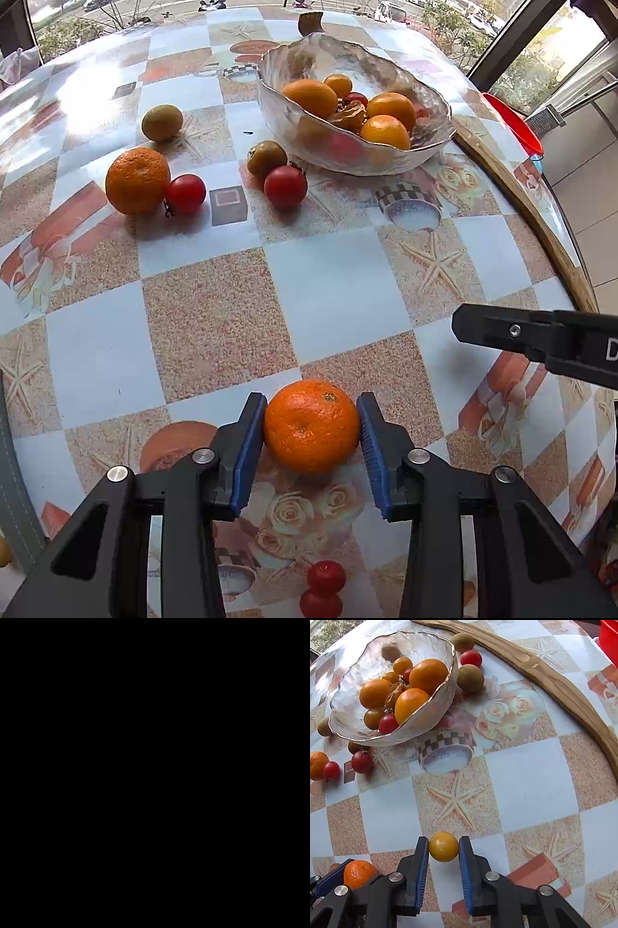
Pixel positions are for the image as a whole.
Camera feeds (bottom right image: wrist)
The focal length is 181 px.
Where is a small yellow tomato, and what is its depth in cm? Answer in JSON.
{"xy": [443, 846], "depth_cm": 11.1}
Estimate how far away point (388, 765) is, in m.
0.168
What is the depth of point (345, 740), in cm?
19.3
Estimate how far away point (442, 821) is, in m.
0.147
